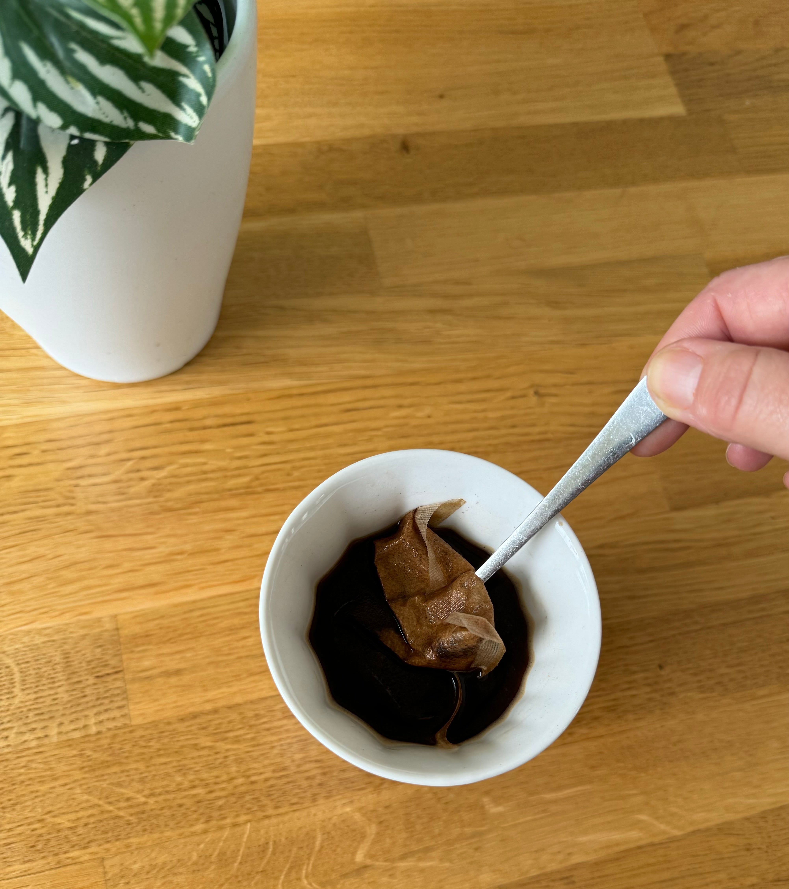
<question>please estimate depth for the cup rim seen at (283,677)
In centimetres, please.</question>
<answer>From the viewpoint of this photo, the cup rim seen at (283,677) is 31.5 centimetres away.</answer>
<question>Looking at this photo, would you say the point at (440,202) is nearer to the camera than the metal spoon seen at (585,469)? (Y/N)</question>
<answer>N</answer>
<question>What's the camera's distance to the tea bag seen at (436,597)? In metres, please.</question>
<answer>From the lens, the tea bag seen at (436,597) is about 0.345 metres away.</answer>
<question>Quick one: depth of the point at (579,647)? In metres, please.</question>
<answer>The z-distance from the camera to the point at (579,647) is 0.329 metres.</answer>
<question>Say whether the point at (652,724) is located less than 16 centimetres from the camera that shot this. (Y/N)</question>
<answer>N</answer>
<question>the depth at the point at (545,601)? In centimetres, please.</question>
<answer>From the viewpoint of this photo, the point at (545,601) is 34.5 centimetres away.</answer>
